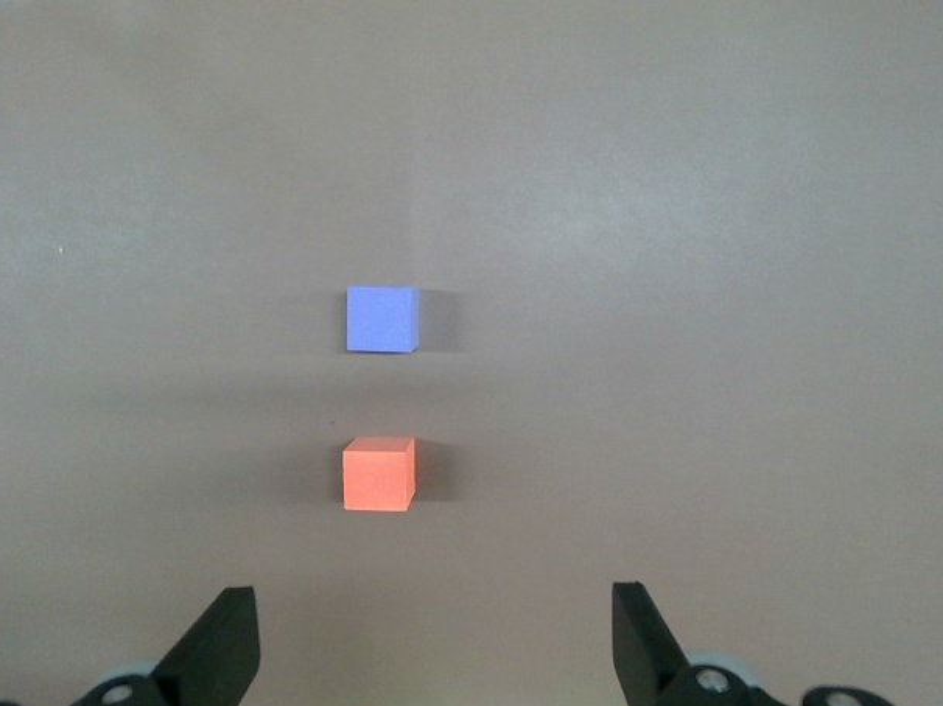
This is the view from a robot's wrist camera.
- In which vertical direction, as seen in the image, should the gripper move to get farther from the blue block near (383, 314)?
- Down.
- Can you confirm whether the gripper is to the right of the blue block near (383, 314)? Return a boolean.
- True
- which direction does the orange block near (380, 465) need to go to line up with the gripper, right or left as seen in the picture?
- Right.
- When the orange block near (380, 465) is moved to the blue block near (383, 314), is the motion up or down in the image?
- Up.
